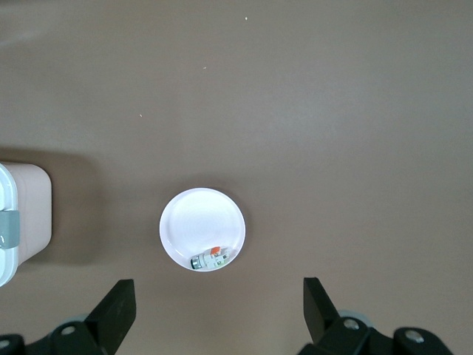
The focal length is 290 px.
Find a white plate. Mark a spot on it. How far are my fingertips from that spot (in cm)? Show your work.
Where the fingertips would meet: pixel (219, 282), depth ≈ 16.4 cm
White plate: pixel (201, 220), depth ≈ 61.9 cm
Ahead = object depth − fingertip depth = 61.9 − 16.4 = 45.5 cm
Right of the fingertips ≈ -6.9 cm
Down from the fingertips ≈ 3.0 cm
Total distance = √(ahead² + right² + down²) = √(45.5² + (-6.9)² + 3.0²) = 46.1 cm
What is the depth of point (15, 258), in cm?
49.6
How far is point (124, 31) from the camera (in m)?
0.58
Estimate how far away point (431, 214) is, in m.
0.61
